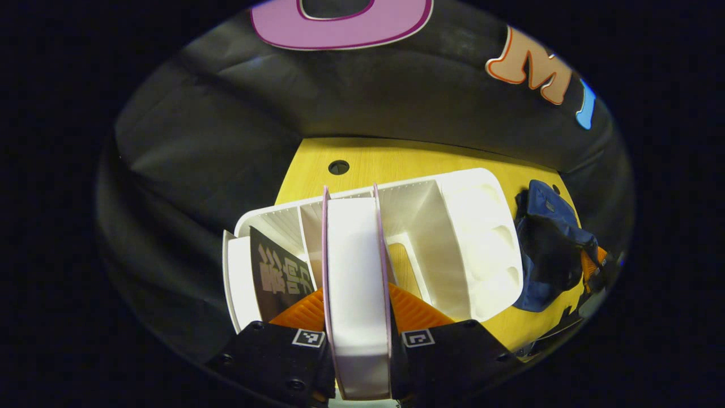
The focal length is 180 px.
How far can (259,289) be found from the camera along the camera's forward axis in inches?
3.82

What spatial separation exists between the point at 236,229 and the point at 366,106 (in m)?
0.344

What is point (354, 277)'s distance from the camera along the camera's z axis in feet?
0.344

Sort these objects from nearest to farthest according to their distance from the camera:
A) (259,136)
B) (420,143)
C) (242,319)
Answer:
1. (242,319)
2. (259,136)
3. (420,143)

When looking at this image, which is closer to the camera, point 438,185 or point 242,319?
point 242,319

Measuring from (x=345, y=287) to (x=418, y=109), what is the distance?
0.381 meters

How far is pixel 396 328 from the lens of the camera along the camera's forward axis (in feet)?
0.255

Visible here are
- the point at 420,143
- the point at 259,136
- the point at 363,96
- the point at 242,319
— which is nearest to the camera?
the point at 242,319

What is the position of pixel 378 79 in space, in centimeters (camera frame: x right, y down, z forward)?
(2.7, -25.8, 24.4)

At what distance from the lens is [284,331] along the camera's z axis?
0.211ft

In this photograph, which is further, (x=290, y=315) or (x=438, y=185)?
(x=438, y=185)

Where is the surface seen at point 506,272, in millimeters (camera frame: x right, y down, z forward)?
(190, 97, 169)

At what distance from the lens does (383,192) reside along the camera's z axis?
0.647 ft

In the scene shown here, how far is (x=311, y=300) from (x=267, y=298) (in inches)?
1.30

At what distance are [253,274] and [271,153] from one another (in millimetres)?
444

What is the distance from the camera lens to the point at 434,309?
92mm

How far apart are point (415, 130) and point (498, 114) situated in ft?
0.716

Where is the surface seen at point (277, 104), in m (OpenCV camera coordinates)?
(-0.189, -0.260, 0.306)

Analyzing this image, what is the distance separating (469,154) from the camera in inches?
18.79

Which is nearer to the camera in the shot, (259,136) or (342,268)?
(342,268)

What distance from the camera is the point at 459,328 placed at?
0.061m

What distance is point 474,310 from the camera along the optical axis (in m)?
0.158

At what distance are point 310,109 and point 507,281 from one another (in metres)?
0.505
